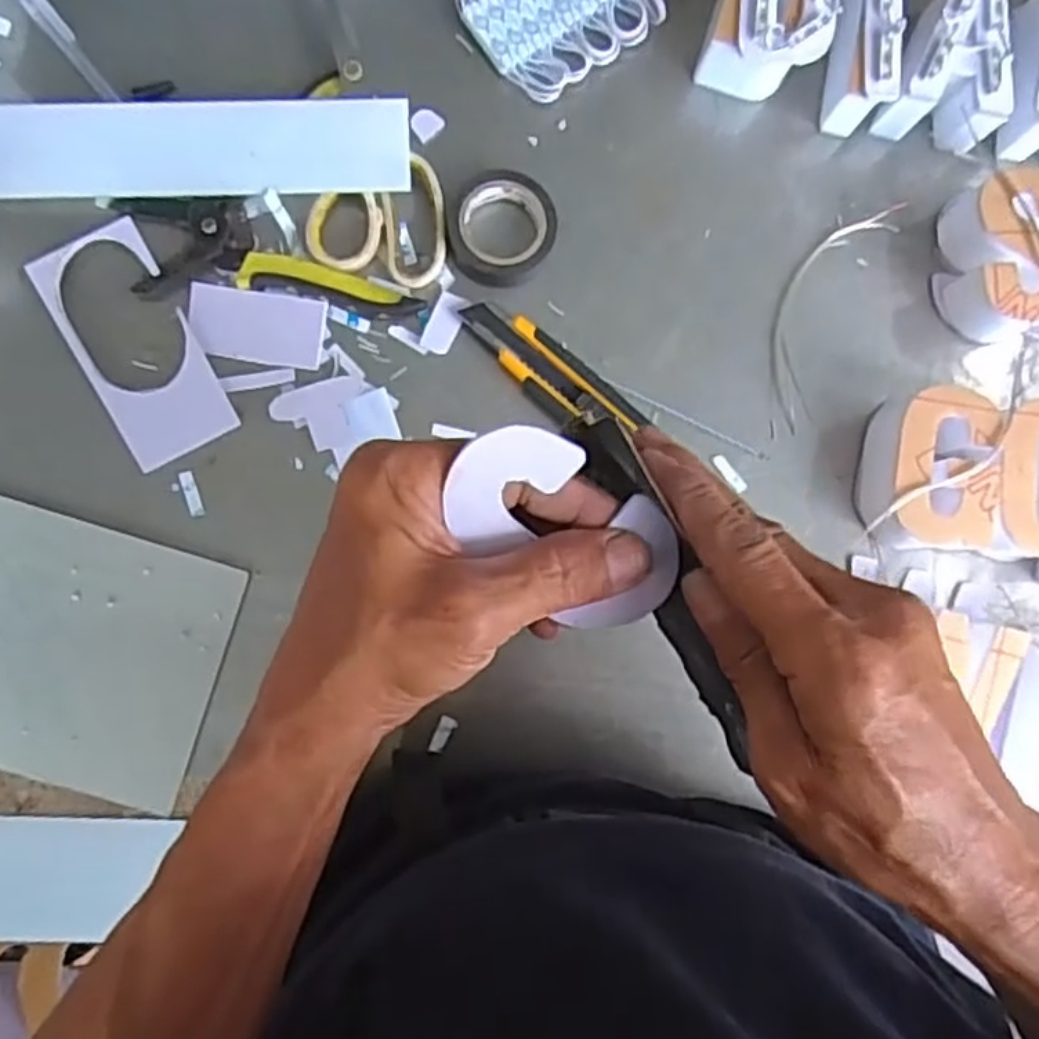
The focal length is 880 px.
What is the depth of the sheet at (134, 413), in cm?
47.9
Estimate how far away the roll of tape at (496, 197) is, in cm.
48.8
